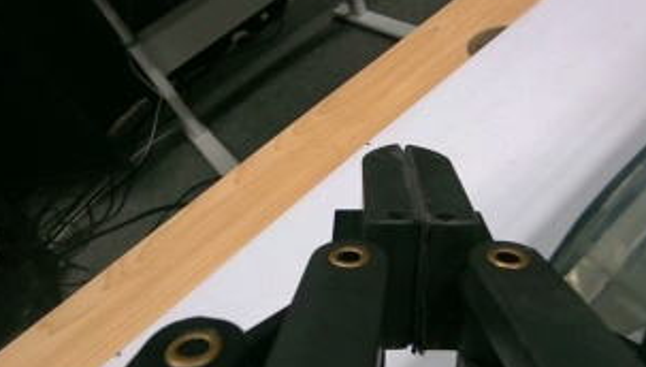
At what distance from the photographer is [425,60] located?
0.396 metres

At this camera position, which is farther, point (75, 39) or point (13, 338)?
point (75, 39)

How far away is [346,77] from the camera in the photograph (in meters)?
1.615

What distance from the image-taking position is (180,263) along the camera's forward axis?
0.337 meters

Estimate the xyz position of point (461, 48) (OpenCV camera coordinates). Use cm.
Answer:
(11.9, -11.6, 39.0)

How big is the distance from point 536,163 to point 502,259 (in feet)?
0.668

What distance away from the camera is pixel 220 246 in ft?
1.096

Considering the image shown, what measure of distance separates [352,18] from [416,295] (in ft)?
6.031

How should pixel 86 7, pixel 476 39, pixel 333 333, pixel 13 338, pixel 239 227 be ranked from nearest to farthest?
pixel 333 333
pixel 239 227
pixel 476 39
pixel 13 338
pixel 86 7

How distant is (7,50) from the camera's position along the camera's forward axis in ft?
4.164

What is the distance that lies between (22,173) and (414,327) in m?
1.755

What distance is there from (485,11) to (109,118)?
1.626 meters

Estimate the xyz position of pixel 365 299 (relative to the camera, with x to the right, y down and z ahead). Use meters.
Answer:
(0.006, 0.017, 0.066)

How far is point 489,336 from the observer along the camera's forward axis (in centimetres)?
6.6

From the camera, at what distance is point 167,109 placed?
181.9 cm

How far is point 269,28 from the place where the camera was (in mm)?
2062

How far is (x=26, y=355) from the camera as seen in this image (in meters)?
0.331

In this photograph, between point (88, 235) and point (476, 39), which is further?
point (88, 235)

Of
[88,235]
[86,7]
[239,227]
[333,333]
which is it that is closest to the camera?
[333,333]

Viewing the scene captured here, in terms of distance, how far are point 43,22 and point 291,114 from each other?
0.721 m

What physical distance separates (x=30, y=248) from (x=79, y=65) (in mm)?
564

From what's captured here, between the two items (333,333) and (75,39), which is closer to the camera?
(333,333)

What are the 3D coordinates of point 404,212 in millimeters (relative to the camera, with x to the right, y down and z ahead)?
(16, 6, 88)
